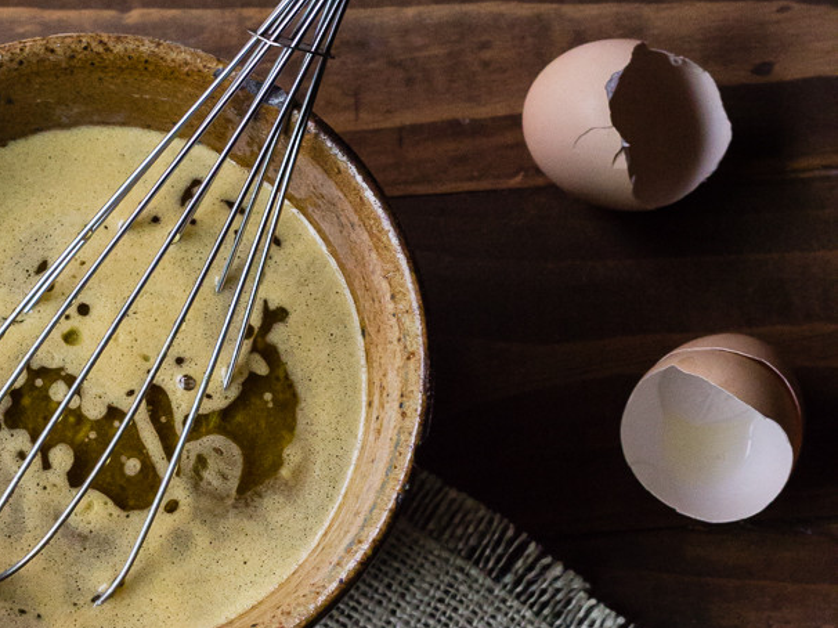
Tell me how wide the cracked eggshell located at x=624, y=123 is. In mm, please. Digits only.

44

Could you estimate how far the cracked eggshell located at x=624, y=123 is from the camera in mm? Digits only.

509

